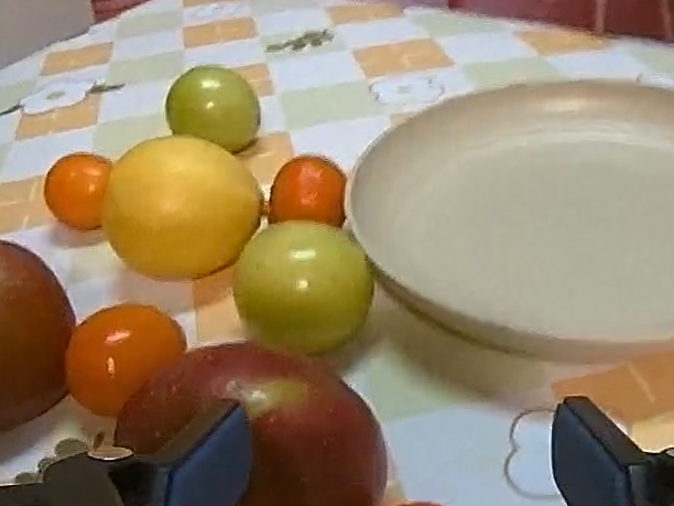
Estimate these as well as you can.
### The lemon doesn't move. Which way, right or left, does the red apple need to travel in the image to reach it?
left

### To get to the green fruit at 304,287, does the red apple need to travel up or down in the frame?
up

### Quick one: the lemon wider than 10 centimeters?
no

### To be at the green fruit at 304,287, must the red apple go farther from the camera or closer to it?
farther

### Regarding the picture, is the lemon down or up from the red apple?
up

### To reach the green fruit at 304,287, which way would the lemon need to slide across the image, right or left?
right

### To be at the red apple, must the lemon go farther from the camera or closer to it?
closer

